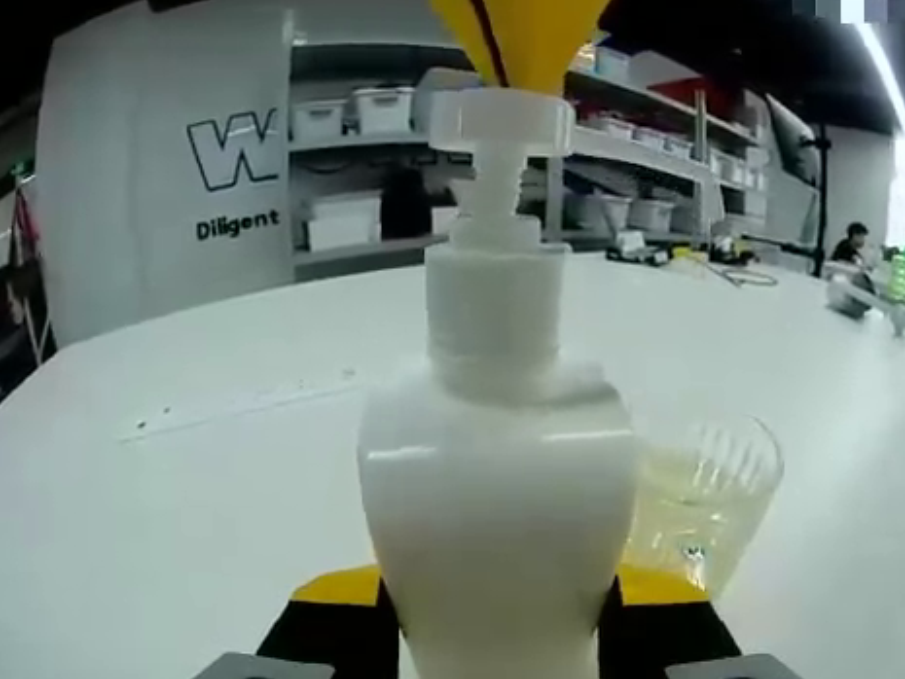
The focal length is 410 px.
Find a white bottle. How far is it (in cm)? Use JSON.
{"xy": [497, 456], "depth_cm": 7.2}
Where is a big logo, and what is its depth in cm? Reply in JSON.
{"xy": [232, 150], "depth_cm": 179.8}
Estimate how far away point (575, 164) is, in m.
2.979
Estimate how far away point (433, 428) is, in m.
0.075
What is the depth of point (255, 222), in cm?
208.4
